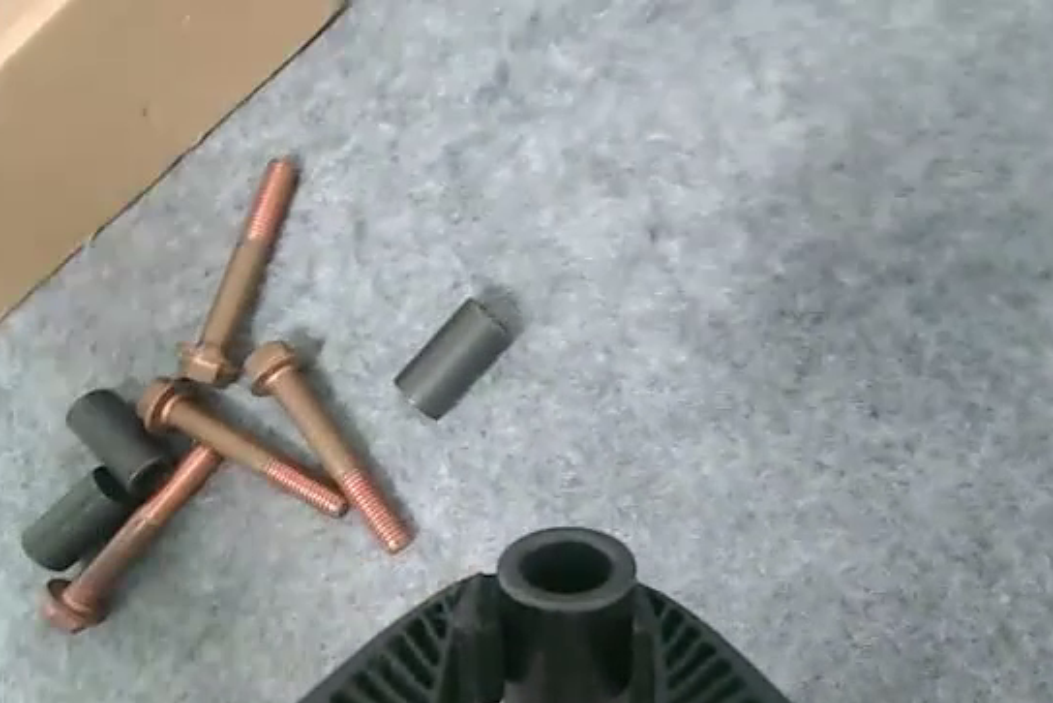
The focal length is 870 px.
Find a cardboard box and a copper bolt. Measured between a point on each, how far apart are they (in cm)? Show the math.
Cardboard box: pixel (95, 91), depth ~ 25.0 cm
Copper bolt: pixel (271, 366), depth ~ 26.5 cm
Gap in the image plane ~ 8.9 cm
Depth gap = 26.5 - 25.0 = 1.5 cm
Distance = sqrt(gap in the image plane**2 + depth gap**2) = sqrt(8.9**2 + 1.5**2) = 9.0 cm
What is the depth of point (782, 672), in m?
0.242
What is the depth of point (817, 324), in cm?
24.7
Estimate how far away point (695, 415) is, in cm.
25.3
